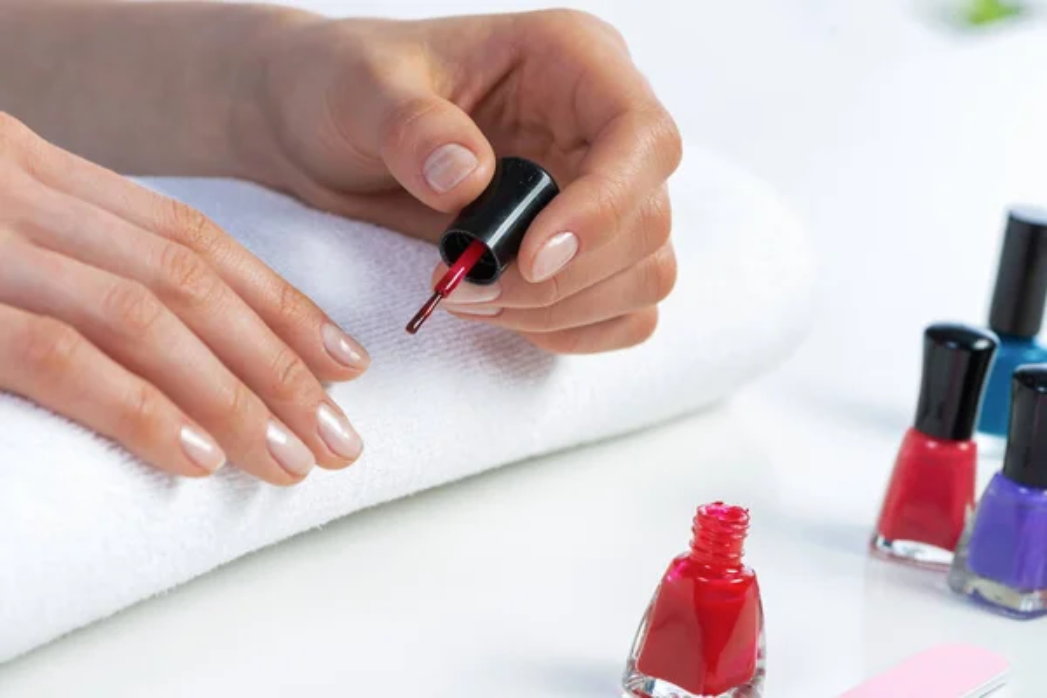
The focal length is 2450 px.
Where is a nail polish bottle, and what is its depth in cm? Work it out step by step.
Location: (937, 451)
Edges: (911, 562), (965, 327)
Size in the image = √((965 − 911)² + (562 − 327)²) = 241 px
Real size ≈ 6.2 cm
Distance = focal length × real size / size in the image = 2450 × 6.2 / 241 = 63.0 cm
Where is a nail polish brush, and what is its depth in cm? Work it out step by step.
Location: (489, 229)
Edges: (410, 334), (540, 166)
Size in the image = √((540 − 410)² + (334 − 166)²) = 212 px
Real size ≈ 4.9 cm
Distance = focal length × real size / size in the image = 2450 × 4.9 / 212 = 56.6 cm
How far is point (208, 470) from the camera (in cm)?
56.0
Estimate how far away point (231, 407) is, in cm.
56.6
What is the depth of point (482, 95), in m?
0.657
